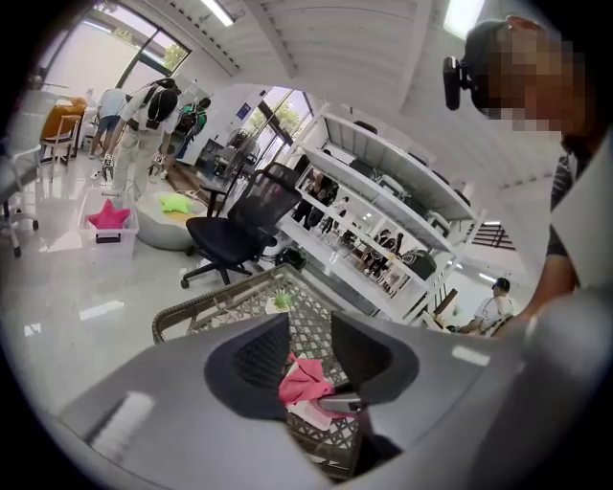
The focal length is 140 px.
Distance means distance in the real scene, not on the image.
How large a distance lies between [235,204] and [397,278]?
4368 mm

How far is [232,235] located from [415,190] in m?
2.00

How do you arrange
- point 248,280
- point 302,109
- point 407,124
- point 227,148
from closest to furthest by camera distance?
point 248,280
point 407,124
point 227,148
point 302,109

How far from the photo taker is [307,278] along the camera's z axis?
181.4 centimetres

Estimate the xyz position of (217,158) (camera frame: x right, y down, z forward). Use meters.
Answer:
(-1.963, -1.846, 2.555)

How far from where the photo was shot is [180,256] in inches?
40.77

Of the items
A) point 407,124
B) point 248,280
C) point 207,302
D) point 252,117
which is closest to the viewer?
point 207,302

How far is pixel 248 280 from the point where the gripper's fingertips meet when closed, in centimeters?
42.5

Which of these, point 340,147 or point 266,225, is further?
point 340,147

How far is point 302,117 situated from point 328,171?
19.710 feet

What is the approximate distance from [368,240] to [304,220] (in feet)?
5.82

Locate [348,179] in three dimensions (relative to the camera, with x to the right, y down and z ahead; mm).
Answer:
(433, -693, 1456)

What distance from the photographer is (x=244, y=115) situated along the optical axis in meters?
3.06

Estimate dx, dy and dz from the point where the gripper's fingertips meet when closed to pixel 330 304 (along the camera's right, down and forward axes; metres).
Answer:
(0.103, 0.250, 0.557)

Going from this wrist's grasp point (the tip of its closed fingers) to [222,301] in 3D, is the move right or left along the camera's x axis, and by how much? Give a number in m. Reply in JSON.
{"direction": "left", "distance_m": 0.240}

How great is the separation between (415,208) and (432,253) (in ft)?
2.34

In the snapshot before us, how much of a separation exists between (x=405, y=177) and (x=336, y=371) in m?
1.80

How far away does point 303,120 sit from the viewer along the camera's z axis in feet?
17.52

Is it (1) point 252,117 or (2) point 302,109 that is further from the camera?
(2) point 302,109

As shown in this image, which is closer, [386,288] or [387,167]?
[387,167]

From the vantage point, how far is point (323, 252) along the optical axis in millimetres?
1508

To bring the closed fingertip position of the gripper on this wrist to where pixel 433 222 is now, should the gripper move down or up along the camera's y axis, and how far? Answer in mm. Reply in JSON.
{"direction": "up", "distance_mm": 258}

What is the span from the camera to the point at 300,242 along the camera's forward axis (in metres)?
1.36

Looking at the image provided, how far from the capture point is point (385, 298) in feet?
4.96

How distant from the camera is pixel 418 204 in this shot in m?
1.19

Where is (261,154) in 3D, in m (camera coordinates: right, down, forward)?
(-1.865, -3.506, 5.003)

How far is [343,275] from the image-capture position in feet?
4.28
